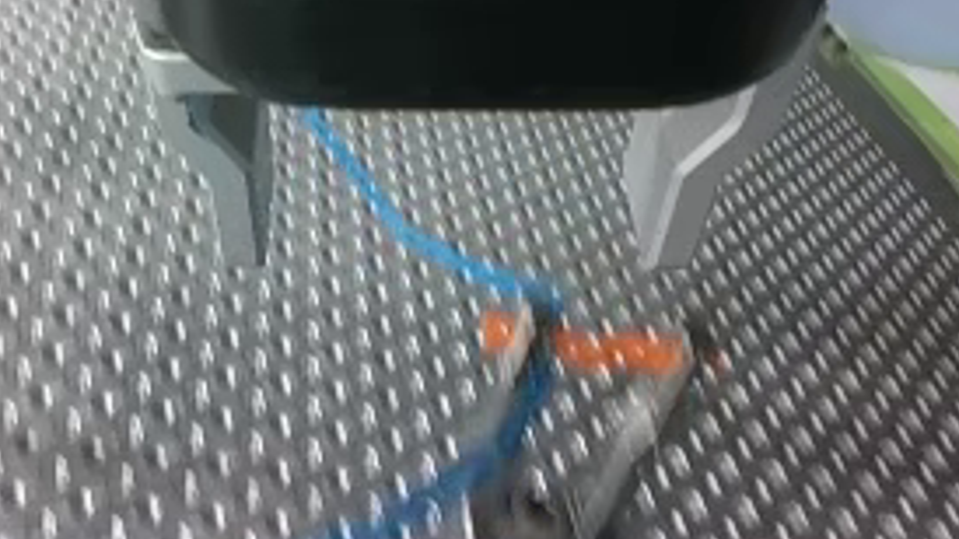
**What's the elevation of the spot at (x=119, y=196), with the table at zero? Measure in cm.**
Approx. 0.0 cm

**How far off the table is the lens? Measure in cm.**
Approx. 27.1 cm

